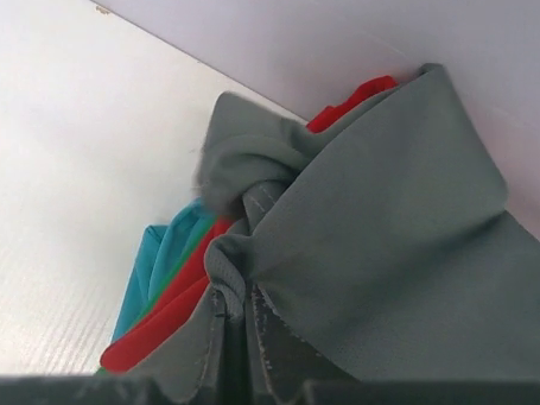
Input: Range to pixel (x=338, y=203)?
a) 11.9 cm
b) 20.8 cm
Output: b
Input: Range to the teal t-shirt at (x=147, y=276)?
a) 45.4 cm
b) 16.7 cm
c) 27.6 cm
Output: c
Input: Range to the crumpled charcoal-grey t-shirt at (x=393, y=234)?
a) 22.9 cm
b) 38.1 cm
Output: a
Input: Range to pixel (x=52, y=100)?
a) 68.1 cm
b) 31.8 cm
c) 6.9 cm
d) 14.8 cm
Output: b
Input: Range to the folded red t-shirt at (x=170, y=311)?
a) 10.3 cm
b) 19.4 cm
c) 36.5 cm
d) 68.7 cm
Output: b
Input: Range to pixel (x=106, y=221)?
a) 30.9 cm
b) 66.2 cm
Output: a
